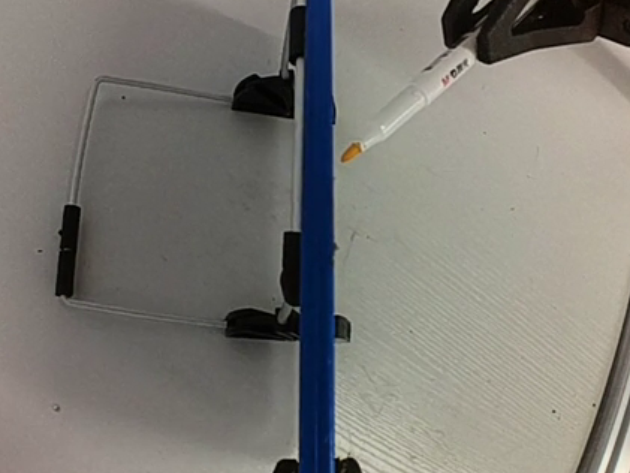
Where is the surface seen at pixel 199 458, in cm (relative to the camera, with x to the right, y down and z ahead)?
(-6.5, 12.6, 26.7)

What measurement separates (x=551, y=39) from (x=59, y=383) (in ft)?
0.989

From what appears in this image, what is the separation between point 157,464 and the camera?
0.258 m

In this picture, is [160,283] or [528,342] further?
[528,342]

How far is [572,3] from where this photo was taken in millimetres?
182

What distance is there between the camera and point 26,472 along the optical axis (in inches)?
9.20

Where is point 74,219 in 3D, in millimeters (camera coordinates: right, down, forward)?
(-145, -9, 284)

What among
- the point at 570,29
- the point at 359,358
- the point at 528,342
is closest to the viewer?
the point at 570,29

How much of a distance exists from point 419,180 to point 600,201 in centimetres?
20.2

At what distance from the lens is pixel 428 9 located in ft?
1.469

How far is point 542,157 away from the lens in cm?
42.4

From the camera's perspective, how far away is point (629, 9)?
0.178 m

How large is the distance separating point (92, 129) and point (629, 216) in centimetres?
48.1

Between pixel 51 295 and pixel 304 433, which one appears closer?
pixel 304 433

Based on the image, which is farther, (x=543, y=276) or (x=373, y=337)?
(x=543, y=276)

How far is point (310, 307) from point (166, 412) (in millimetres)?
221

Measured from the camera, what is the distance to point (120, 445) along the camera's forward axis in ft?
0.841

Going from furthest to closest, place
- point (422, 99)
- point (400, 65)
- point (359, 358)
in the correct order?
point (400, 65), point (359, 358), point (422, 99)

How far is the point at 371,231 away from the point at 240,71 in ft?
0.499

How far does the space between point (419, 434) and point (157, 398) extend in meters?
0.165

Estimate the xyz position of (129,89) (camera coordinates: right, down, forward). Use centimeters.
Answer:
(-13.0, -10.2, 33.1)

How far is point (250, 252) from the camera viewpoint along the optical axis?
0.318 m

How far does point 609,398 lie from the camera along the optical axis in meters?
0.358
